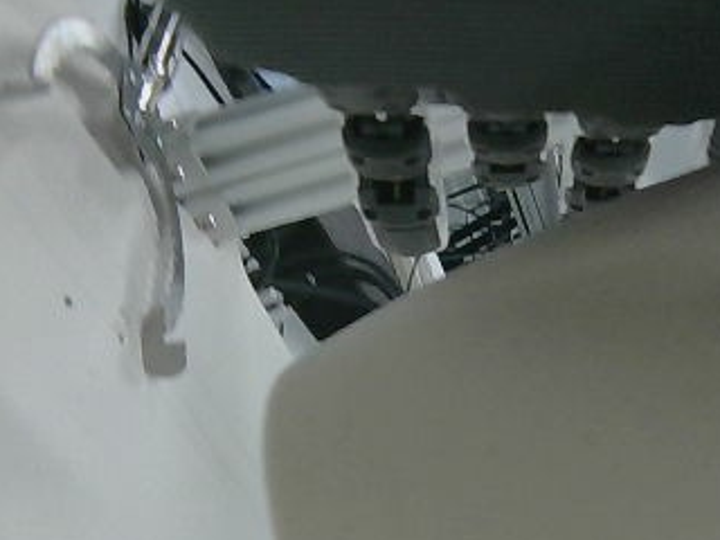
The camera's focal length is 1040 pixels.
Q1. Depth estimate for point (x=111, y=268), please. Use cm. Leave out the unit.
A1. 51.0

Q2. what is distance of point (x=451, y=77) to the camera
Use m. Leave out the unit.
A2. 0.093

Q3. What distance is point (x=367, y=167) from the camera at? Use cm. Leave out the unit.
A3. 16.6

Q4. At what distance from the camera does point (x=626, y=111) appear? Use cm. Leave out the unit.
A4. 9.5

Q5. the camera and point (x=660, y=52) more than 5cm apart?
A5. yes

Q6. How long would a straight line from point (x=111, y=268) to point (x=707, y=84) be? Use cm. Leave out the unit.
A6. 44.5

